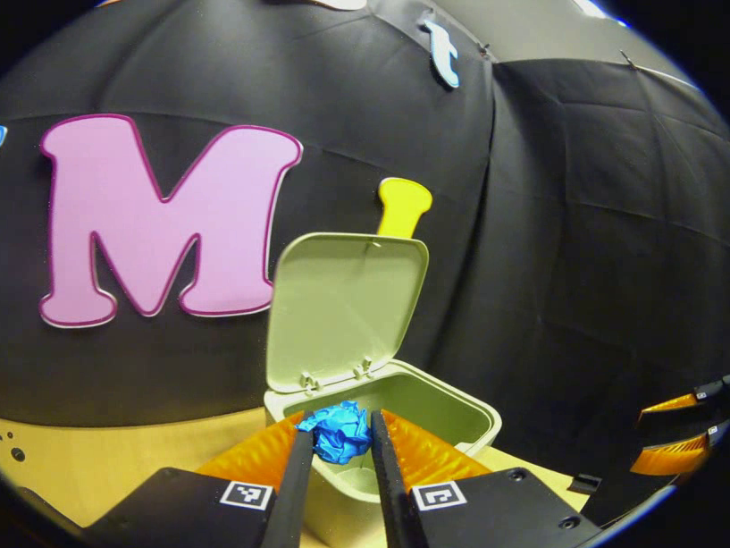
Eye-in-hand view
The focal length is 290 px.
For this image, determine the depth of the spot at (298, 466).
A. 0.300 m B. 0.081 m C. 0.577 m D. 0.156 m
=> B
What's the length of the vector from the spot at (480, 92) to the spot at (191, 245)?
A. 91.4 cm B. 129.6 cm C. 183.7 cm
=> A
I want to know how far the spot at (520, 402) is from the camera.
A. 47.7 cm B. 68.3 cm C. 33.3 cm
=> B
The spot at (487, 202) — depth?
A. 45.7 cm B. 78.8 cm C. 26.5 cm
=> B
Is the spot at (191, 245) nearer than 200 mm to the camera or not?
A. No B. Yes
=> A
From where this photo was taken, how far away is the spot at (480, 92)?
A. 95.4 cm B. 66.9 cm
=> B
